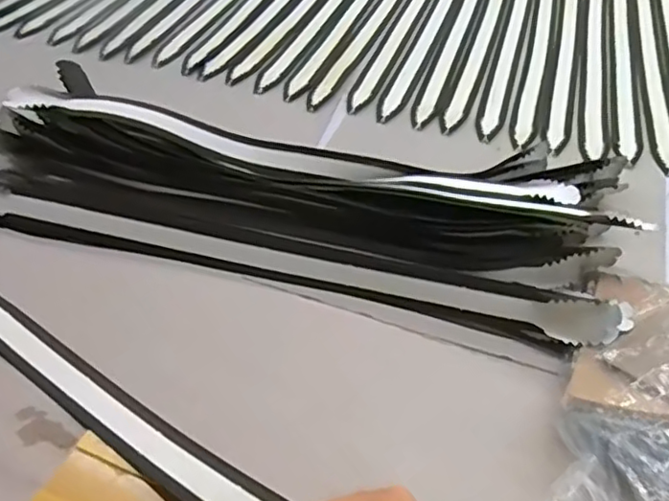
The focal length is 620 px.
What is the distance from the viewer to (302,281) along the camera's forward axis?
542 millimetres

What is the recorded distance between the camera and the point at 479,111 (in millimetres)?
756

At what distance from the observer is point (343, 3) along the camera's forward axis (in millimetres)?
973

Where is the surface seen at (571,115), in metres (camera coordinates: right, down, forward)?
(0.294, -0.167, 0.763)

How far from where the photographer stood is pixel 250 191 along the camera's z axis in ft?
1.863

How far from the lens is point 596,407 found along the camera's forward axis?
41.9 centimetres

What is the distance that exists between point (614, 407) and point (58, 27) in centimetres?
81.8

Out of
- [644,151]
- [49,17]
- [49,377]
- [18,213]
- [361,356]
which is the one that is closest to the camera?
[49,377]

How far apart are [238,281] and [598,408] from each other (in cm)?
30.5

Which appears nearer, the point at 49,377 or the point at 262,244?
the point at 49,377

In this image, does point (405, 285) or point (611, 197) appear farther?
point (611, 197)

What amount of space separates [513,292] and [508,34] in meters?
0.541

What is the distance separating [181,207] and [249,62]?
0.328 metres

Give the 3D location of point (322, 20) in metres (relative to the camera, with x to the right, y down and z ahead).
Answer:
(-0.018, -0.344, 0.930)

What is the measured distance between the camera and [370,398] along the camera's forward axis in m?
0.506

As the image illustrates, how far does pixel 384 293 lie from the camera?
531mm

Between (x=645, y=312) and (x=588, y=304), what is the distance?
67 mm

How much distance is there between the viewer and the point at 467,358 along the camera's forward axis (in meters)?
0.508

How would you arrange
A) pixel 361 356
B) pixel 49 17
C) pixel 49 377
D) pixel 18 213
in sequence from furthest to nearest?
pixel 49 17, pixel 18 213, pixel 361 356, pixel 49 377

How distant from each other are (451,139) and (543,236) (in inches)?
8.76

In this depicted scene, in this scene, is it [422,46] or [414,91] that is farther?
[422,46]

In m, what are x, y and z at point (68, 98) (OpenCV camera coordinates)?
(-0.249, -0.143, 0.584)

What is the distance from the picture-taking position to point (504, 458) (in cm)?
47.0
